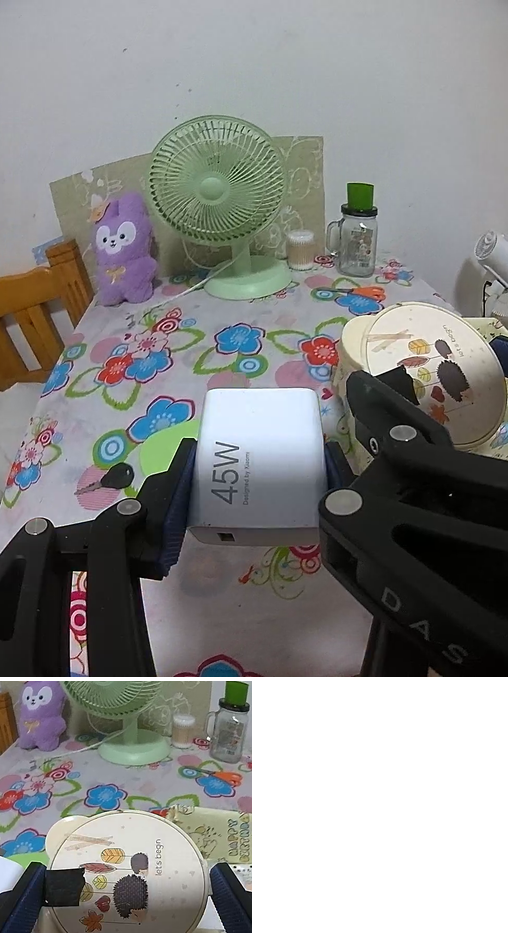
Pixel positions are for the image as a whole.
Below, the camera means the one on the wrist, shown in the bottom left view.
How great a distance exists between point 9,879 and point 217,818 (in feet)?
0.764

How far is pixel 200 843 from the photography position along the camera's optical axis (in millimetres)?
308

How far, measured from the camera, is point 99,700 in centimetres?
45.7

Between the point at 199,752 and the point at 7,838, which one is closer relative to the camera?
the point at 7,838

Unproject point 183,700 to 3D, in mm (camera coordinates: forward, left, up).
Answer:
(637, -152, 281)

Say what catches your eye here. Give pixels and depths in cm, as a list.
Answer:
- tin [127, 886]: 10.9 cm

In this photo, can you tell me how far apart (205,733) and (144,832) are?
25.15 inches

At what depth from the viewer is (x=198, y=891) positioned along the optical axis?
107mm

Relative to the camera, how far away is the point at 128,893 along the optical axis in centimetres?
10.8

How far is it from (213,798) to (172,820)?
0.724ft

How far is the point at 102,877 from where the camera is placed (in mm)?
111

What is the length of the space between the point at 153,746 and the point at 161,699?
15.5 centimetres

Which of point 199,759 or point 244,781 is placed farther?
point 199,759

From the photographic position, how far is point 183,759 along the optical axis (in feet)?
1.922

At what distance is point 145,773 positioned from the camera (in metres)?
0.537

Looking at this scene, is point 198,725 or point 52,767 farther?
point 198,725

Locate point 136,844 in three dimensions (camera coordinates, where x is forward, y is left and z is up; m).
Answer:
(0.120, -0.005, -0.017)

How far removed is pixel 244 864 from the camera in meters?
0.308
